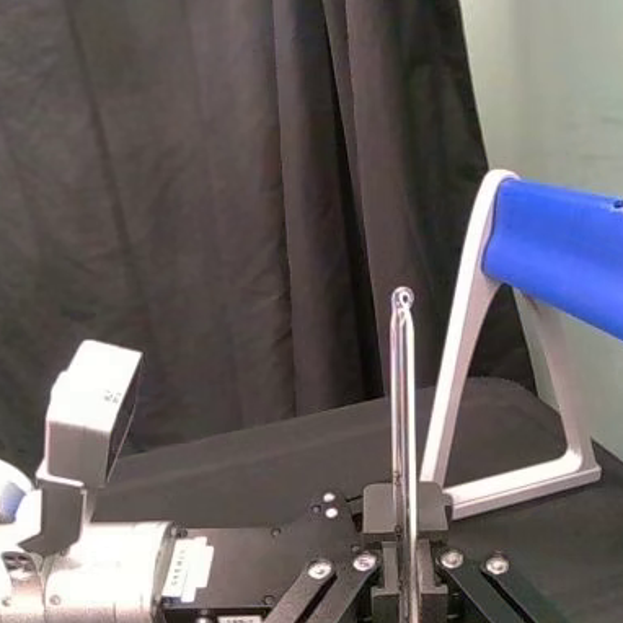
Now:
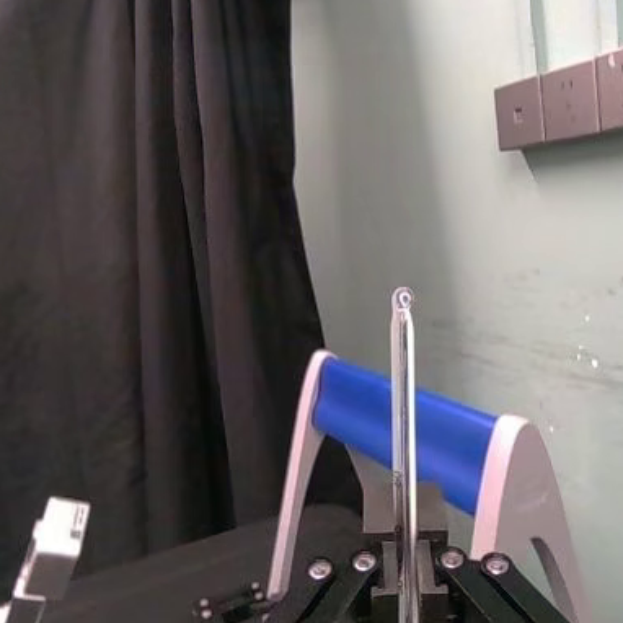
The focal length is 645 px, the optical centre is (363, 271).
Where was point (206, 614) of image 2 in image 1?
[331, 512]
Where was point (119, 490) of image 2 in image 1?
[266, 348]
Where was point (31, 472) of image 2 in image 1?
[182, 325]
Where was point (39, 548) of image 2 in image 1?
[51, 417]
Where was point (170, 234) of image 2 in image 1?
[311, 60]
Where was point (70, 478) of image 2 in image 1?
[218, 334]
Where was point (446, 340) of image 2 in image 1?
out of view
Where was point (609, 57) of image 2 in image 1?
out of view
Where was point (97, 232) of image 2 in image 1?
[232, 65]
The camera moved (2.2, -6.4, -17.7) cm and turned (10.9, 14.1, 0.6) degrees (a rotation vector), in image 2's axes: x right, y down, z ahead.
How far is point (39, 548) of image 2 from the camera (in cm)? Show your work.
Match in image 1: (51, 417)
Lens distortion: small
Corrected for the turn = (51, 417) rotated by (-10.9, -14.1, -0.6) degrees = (-209, 600)
Parallax in x = -209 − 39 = -248 px
Pixels from centre = -209 − 363 = -572 px
Depth = (focal length × move right − pixels from centre × move ahead) / parallax = (645 × 2.2 − (-572) × (-17.7)) / (-248) = (1419 − 10124.4) / (-248) = -8705.4 / (-248) = 35.1 cm
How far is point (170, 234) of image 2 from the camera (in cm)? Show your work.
Match in image 1: (311, 60)
Lens distortion: small
Corrected for the turn = (311, 60) rotated by (-10.9, -14.1, -0.6) degrees = (148, 184)
Parallax in y = 184 − 234 = -50 px
Pixels from centre = 184 − 271 = -87 px
Depth = (focal length × move down − pixels from centre × move ahead) / parallax = (645 × (-6.4) − (-87) × (-17.7)) / (-50) = (-4128 − 1539.9) / (-50) = -5667.9 / (-50) = 113.4 cm
